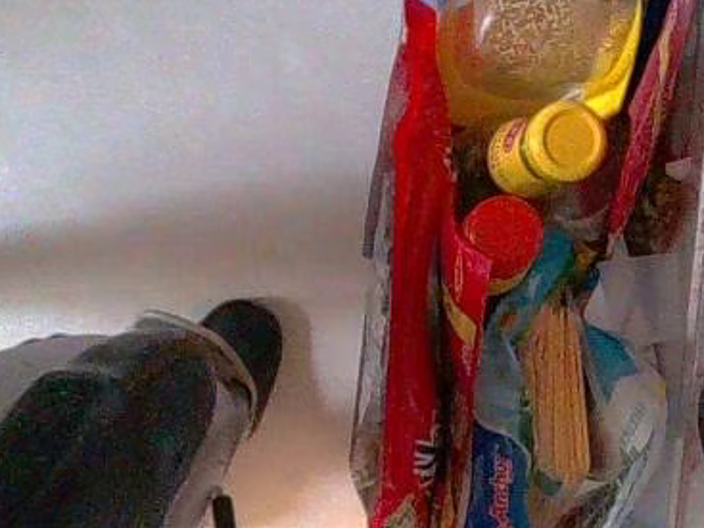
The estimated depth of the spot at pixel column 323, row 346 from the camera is 633 mm.
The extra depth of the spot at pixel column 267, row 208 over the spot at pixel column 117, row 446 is 548 mm.
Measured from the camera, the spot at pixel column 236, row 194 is 620 mm away.
